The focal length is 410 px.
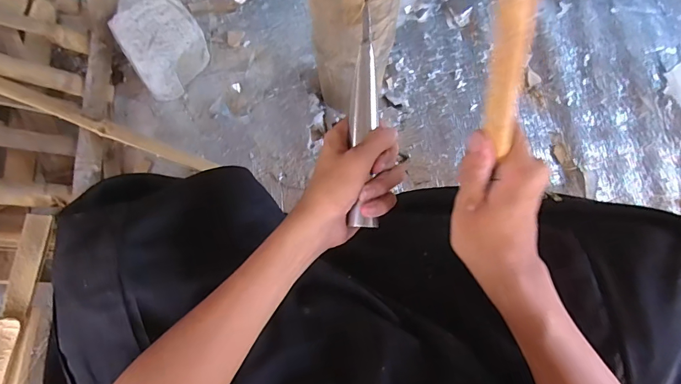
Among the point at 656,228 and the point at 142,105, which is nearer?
the point at 656,228

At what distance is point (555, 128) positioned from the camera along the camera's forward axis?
2.249 ft

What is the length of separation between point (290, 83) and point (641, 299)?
0.548 m

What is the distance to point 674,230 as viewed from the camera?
41.6 cm

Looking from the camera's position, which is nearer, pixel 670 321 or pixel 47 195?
pixel 670 321

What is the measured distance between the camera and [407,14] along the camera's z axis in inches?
29.79

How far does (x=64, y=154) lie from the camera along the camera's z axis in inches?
22.52

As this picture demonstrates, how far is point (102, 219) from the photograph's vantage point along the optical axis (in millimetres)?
386

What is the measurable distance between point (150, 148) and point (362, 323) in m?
0.404

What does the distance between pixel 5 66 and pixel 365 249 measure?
0.562m

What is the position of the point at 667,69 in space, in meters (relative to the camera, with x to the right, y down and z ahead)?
(0.524, -0.194, 0.706)

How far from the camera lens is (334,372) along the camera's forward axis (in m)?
0.392

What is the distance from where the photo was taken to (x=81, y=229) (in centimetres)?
37.1

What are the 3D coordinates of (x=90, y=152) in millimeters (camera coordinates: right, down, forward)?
(-355, -56, 565)

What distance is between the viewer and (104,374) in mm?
340

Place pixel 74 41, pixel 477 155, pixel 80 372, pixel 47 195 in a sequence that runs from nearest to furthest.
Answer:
pixel 477 155 < pixel 80 372 < pixel 47 195 < pixel 74 41

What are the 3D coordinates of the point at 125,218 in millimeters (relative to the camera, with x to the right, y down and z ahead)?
(-216, 27, 397)

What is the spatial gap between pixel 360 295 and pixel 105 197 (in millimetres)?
293

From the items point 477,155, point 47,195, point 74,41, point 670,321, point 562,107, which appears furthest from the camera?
point 562,107

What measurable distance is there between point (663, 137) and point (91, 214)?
80.2 cm

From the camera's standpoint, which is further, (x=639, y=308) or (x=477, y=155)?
(x=639, y=308)

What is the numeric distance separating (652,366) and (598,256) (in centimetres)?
10.6

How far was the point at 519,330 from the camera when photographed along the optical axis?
1.149 feet
